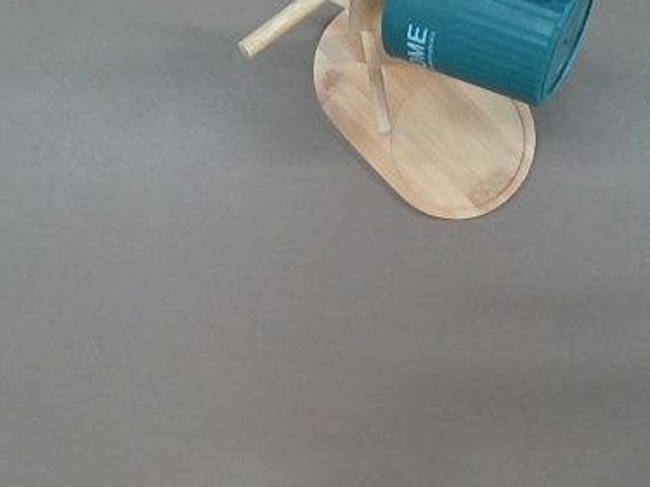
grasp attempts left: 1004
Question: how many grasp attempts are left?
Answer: 1004 grasp attempts

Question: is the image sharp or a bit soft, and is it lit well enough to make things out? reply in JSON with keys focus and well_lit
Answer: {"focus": "slightly soft", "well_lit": true}

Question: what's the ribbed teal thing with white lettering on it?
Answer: It looks like a mug or cup.

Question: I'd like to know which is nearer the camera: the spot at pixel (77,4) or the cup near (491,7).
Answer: the cup near (491,7)

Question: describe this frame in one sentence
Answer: A teal mug hangs on a wooden stand with pegs and a rounded base, near the top of a mostly bare grey-brown surface.

